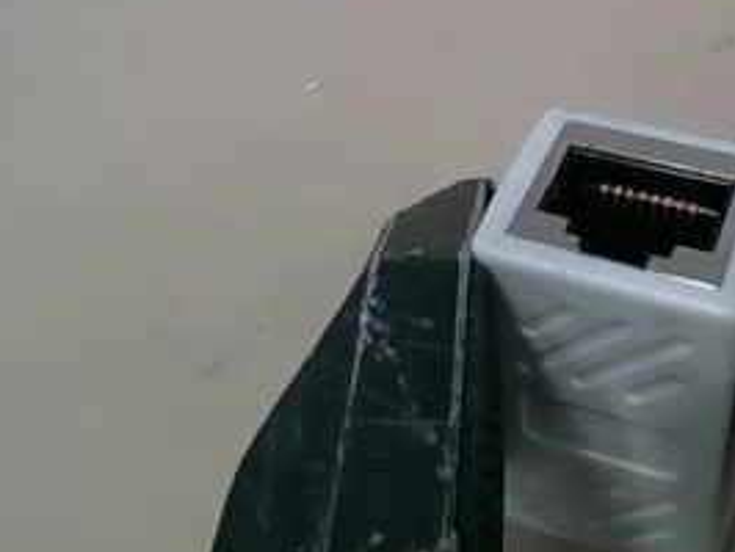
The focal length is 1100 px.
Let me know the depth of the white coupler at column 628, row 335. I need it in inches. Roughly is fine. approx. 3 inches
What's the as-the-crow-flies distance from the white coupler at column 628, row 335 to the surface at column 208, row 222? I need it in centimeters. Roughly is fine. approx. 6 centimeters
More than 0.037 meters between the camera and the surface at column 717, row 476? yes
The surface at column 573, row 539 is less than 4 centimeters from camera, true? no
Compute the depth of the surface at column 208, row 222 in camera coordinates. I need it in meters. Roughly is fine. approx. 0.13 meters
